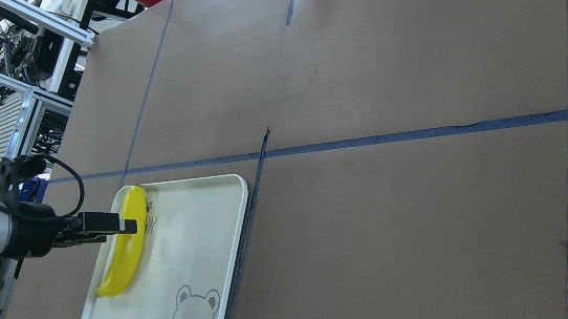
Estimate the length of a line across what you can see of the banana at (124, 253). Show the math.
Actual size ≈ 17.4 cm
Edges: (112, 295), (143, 190)
Apparent size = √((143 - 112)² + (295 - 190)²) = 109 px
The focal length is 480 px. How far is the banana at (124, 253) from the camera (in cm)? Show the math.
Distance from the camera = focal length × actual size / apparent size = 480 × 17.4 / 109 = 76.6 cm
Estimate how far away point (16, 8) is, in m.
1.168
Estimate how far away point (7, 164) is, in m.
0.608
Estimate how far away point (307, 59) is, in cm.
66.7
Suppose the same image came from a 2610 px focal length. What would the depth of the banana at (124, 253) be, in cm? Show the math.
Distance from the camera = focal length × actual size / apparent size = 2610 × 17.4 / 109 = 416.6 cm
